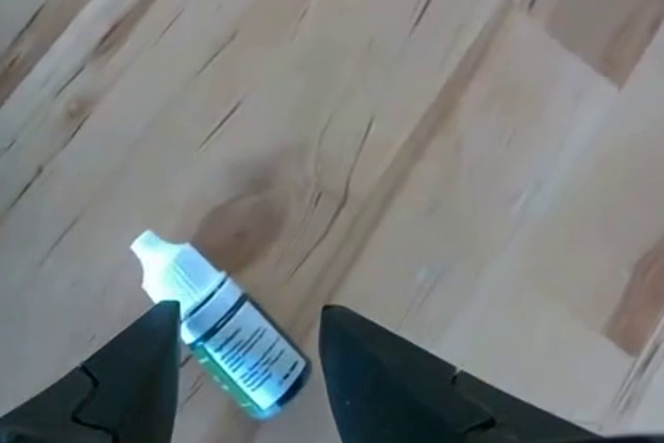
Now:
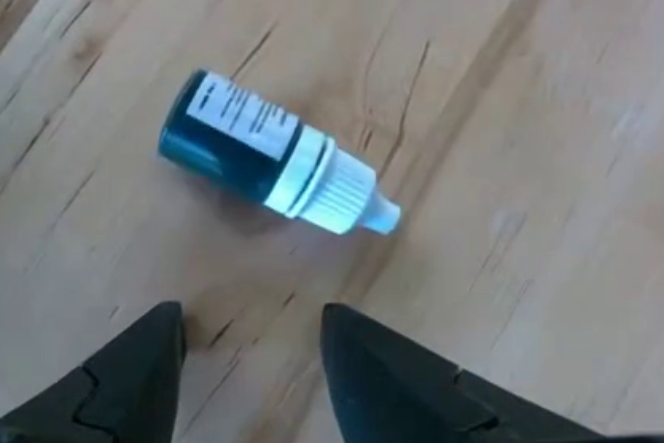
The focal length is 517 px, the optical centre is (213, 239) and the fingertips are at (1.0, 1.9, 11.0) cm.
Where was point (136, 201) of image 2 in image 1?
[117, 243]
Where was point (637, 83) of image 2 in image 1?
[535, 164]
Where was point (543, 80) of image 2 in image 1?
[463, 156]
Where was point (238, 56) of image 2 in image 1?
[211, 122]
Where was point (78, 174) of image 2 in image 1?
[66, 218]
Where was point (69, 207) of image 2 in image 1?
[56, 247]
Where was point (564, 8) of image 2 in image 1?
[482, 99]
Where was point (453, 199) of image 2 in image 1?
[386, 252]
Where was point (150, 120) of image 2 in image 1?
[132, 172]
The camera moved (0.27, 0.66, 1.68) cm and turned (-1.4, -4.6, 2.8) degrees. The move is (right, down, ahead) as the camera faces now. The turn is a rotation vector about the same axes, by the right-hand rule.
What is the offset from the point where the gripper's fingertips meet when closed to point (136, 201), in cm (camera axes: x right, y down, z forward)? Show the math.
Match in image 1: (117, 243)
Lens distortion: small
Corrected for the turn = (117, 243) rotated by (1.4, 4.6, -2.8) degrees = (159, 234)
Parallax in y = 234 − 201 = 33 px
Pixels from centre = 234 − 239 = -5 px
Depth = (focal length × move down − pixels from centre × move ahead) / parallax = (517 × 0.66 − (-5) × 1.68) / 33 = (341.22 − (-8.4)) / 33 = 349.62 / 33 = 10.6 cm
Right of the camera = (x − centre x) × depth / focal length = (136 − 213) × 10.6 / 517 = -1.6 cm
Down from the camera = (y − centre y) × depth / focal length = (201 − 239) × 10.6 / 517 = -0.8 cm
From the fingertips = (right, down, depth) − fingertips = (-1.6, -0.8, 10.6) − (1.0, 1.9, 11.0) = (-2.6, -2.7, -0.4) cm
Between the fingers? no
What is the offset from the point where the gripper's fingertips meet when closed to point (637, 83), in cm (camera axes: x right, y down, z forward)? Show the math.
Match in image 1: (535, 164)
Lens distortion: small
Corrected for the turn = (535, 164) rotated by (1.4, 4.6, -2.8) degrees = (593, 129)
Parallax in y = 129 − 83 = 46 px
Pixels from centre = 129 − 239 = -110 px
Depth = (focal length × move down − pixels from centre × move ahead) / parallax = (517 × 0.66 − (-110) × 1.68) / 46 = (341.22 − (-184.8)) / 46 = 526.02 / 46 = 11.4 cm
Right of the camera ≈ 9.5 cm
Down from the camera ≈ -3.5 cm
From the fingertips = (right, down, depth) − fingertips = (9.5, -3.5, 11.4) − (1.0, 1.9, 11.0) = (8.5, -5.4, 0.4) cm
Between the fingers? no
